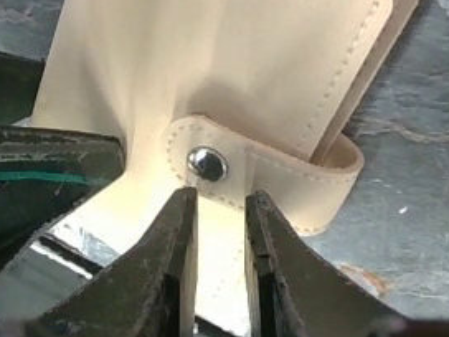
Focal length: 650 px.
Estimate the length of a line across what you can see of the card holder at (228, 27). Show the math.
Actual span ≈ 8.3 cm
Opposite edges: (63, 12), (359, 173)
Span in the image = √((359 − 63)² + (173 − 12)²) = 337 px
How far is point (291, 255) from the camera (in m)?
0.104
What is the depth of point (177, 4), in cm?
14.9
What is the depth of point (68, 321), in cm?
7.8
